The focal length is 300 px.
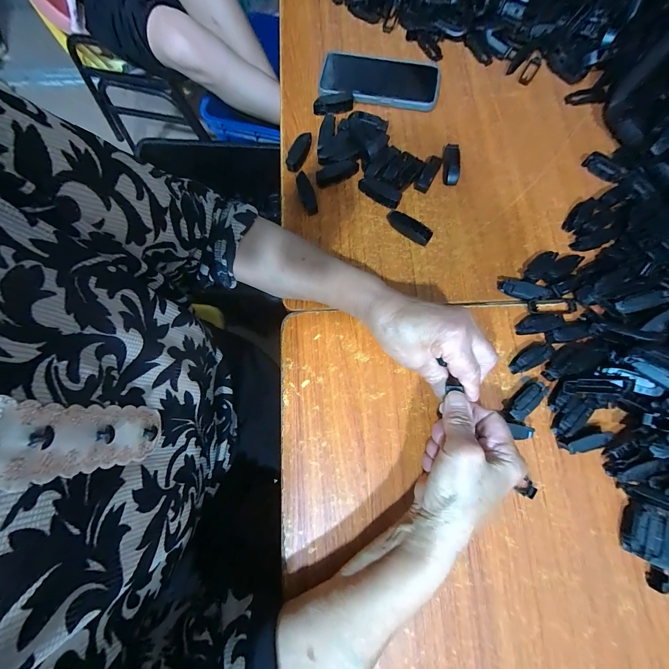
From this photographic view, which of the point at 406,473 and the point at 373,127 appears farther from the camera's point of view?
the point at 373,127

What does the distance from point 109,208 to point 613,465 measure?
49.4 centimetres

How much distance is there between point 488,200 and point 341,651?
466 mm

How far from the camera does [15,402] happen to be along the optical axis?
0.467 feet

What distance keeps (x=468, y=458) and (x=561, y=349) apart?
8.01 inches

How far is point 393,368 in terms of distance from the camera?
322 millimetres

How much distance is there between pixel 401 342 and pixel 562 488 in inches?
8.91

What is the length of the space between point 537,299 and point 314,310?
0.824ft

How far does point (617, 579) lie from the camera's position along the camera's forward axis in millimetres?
280

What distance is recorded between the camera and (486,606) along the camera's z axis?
0.274m

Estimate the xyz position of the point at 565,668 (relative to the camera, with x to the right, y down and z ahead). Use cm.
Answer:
(20.6, 29.8, 26.4)

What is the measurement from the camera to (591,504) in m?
0.295

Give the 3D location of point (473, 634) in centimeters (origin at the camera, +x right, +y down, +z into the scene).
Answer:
(12.6, 27.3, 26.9)

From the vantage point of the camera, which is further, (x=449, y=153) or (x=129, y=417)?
(x=449, y=153)

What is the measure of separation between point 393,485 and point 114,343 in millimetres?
272

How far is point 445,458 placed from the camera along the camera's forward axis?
225 millimetres

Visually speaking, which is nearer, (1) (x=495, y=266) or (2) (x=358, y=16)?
(1) (x=495, y=266)

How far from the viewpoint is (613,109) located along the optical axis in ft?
1.290

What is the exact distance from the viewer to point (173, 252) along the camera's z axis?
285 mm

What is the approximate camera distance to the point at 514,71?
0.435 m

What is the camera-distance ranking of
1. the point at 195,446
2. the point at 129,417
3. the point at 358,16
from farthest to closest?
the point at 358,16 > the point at 195,446 > the point at 129,417

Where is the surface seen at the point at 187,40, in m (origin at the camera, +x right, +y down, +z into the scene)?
(-0.252, -0.504, 0.507)

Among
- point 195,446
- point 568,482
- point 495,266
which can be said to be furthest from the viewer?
point 495,266
